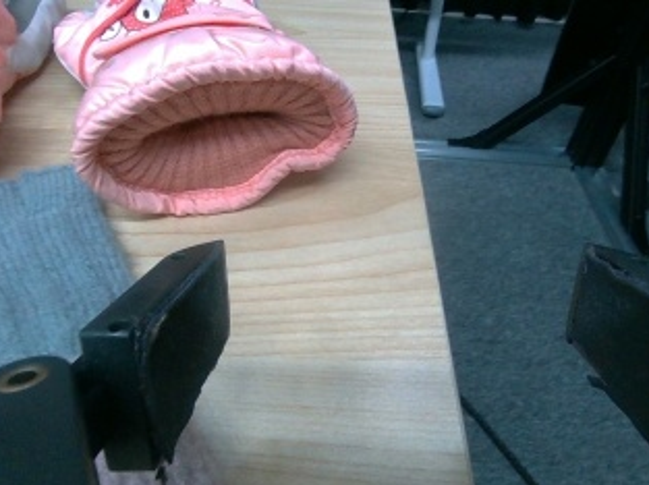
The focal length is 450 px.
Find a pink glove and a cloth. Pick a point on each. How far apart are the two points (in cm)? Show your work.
Pink glove: pixel (218, 110), depth ≈ 15.1 cm
Cloth: pixel (19, 268), depth ≈ 13.7 cm
Offset across the image ≈ 7.8 cm
Depth offset = 15.1 - 13.7 = 1.4 cm
Straight-line distance = sqrt(offset across the image^2 + depth offset^2) = sqrt(7.8^2 + 1.4^2) = 7.9 cm
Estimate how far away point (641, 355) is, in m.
0.075
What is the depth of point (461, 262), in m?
0.994
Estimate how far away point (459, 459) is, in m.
0.116
